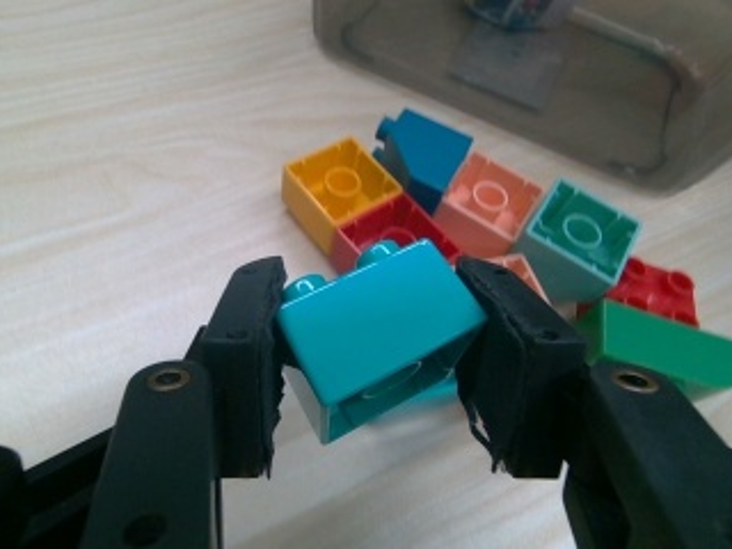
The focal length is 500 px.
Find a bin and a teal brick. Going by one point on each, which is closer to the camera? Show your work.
Bin: pixel (575, 78), depth ≈ 26.2 cm
Teal brick: pixel (380, 332), depth ≈ 8.9 cm
Comparison: 8.9 < 26.2
Closer to the camera: teal brick
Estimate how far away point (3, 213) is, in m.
0.18
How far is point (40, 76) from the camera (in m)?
0.22
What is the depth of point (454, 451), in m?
0.15
